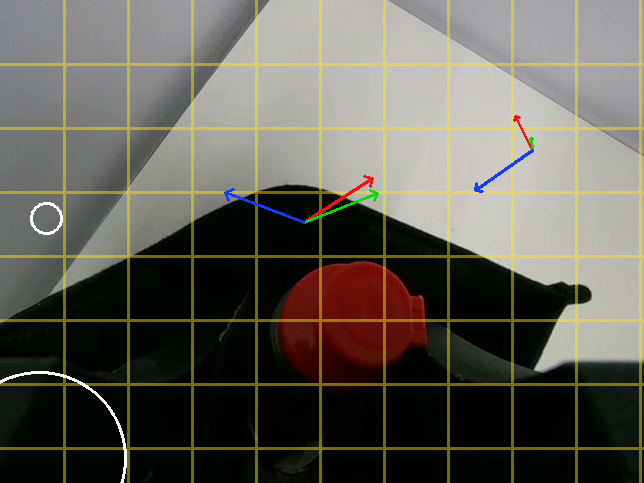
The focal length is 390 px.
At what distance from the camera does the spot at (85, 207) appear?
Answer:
That's 14.6 inches.
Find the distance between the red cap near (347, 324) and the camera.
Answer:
Maybe 3.0 inches.
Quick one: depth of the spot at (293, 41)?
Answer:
17.6 inches.
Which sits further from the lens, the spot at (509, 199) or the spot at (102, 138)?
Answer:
It's the spot at (509, 199).
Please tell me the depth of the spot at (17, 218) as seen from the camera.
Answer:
I'd say 12.3 inches.
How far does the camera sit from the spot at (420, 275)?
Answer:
Its depth is about 5.9 inches.
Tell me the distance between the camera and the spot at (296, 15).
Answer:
17.8 inches, roughly.
